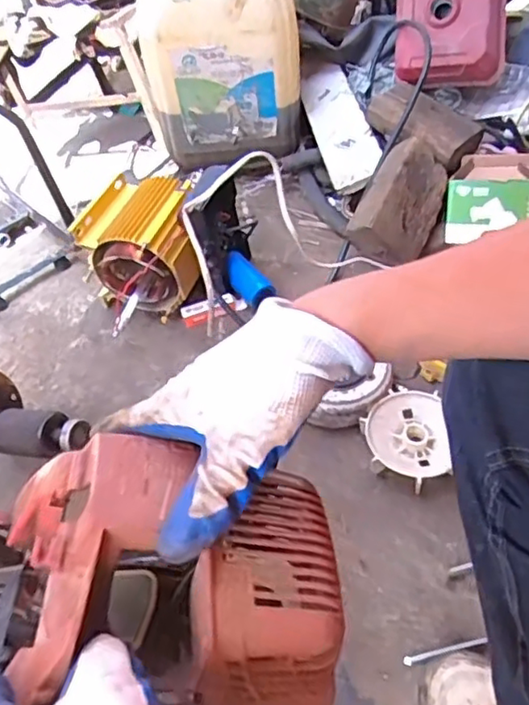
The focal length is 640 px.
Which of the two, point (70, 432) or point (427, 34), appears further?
point (427, 34)

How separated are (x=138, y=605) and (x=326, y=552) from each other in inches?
4.84

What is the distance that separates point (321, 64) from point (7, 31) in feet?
2.43

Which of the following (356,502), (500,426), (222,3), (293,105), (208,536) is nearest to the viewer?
(208,536)

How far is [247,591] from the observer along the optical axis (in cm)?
31.8

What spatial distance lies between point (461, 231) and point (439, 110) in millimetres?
281

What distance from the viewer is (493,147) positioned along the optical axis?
3.580 ft

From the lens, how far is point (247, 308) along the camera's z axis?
1023mm

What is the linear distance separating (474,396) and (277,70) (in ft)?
3.02

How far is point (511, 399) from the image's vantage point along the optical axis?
367 mm

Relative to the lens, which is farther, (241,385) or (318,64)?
(318,64)

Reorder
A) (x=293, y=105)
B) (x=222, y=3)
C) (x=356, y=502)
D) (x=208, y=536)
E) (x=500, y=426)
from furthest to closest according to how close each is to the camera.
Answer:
(x=293, y=105)
(x=222, y=3)
(x=356, y=502)
(x=500, y=426)
(x=208, y=536)

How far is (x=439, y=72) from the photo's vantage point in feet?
3.59

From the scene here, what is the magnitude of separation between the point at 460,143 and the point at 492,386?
2.485 feet

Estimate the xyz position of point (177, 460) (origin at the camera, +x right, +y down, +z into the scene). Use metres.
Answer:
(-0.046, 0.056, 0.348)

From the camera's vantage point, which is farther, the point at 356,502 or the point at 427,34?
the point at 427,34

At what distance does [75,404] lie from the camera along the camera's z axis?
3.079 feet

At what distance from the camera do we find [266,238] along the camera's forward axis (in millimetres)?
1143

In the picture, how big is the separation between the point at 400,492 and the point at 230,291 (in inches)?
16.67

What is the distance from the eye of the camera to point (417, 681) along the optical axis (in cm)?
66.6

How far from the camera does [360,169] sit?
1056 millimetres

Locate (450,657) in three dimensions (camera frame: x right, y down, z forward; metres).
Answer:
(0.183, 0.297, 0.655)

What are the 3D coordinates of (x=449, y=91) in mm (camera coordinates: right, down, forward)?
(345, -486, 1136)
